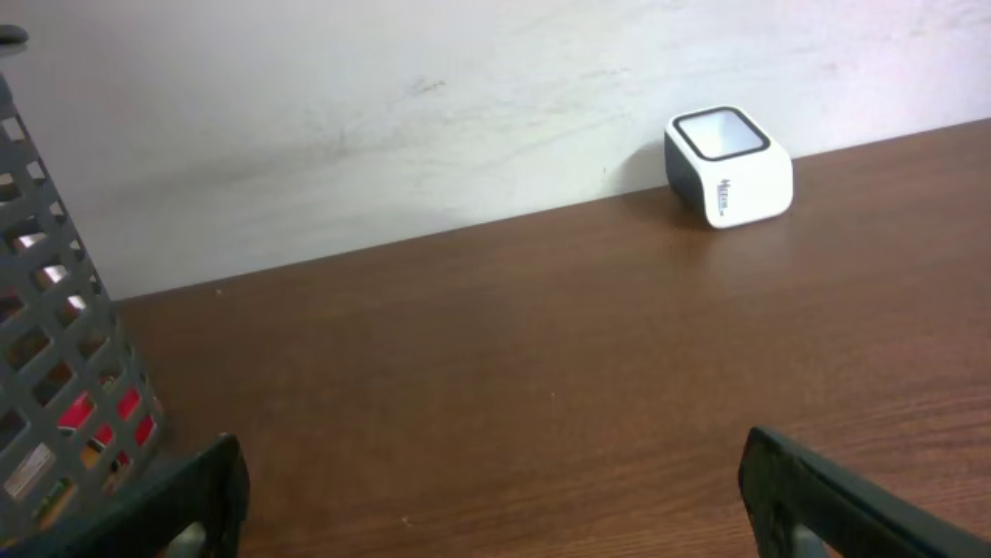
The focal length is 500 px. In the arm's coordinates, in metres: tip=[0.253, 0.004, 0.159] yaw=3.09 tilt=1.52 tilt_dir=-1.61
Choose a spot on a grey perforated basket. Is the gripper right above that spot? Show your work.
Grey perforated basket: at (81, 409)
Spot straight below the gripper: below the picture
Gap right in the picture ≈ -0.243 m
Gap up in the picture ≈ 0.133 m
Picture right, in the arm's axes = (cos(yaw), sin(yaw)) = (cos(3.09), sin(3.09)) = (-0.999, 0.052)
Picture up, in the arm's axes = (-sin(yaw), cos(yaw)) = (-0.052, -0.999)
Move = gap right × picture right + gap up × picture up = -0.243 × (-0.999, 0.052) + 0.133 × (-0.052, -0.999) = (0.236, -0.146) m
Goal = tip + move = (0.253, 0.004) + (0.236, -0.146) = (0.489, -0.142) m
Length of the move = √(0.236² + (-0.146)²) = 0.278 m
Lined up (within 0.02 m)? 0.278 ≥ 0.02, so no
